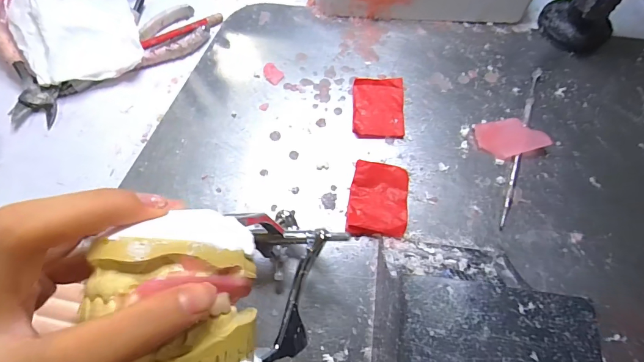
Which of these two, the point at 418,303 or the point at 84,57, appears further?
the point at 84,57

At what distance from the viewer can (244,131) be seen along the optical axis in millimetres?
289

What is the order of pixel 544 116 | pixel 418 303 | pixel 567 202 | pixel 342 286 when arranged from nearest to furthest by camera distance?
pixel 418 303, pixel 342 286, pixel 567 202, pixel 544 116

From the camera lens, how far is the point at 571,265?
10.09 inches

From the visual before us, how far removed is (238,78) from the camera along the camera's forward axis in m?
0.307

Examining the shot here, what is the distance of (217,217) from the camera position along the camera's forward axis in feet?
0.556

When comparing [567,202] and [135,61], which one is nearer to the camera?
[567,202]

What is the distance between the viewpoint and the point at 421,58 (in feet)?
1.048

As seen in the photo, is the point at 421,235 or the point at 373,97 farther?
the point at 373,97

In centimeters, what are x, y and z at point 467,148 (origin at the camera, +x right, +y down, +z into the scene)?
(11.2, -2.5, 28.4)

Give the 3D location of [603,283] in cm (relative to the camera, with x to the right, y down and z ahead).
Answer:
(18.8, 6.8, 25.1)

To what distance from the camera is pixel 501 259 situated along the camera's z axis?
249mm

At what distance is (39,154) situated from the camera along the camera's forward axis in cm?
28.4

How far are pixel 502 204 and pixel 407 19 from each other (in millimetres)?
190

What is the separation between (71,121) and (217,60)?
0.130 meters

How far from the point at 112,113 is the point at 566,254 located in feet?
1.186

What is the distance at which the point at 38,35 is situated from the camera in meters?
0.289

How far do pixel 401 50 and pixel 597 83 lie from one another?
0.167 m

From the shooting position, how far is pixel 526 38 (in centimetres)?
33.4

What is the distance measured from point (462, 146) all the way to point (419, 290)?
157 millimetres

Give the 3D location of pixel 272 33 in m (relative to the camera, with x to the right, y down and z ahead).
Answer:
(-0.046, -0.137, 0.330)

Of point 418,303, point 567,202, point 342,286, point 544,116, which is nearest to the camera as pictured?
point 418,303

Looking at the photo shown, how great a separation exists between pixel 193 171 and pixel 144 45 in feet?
0.426
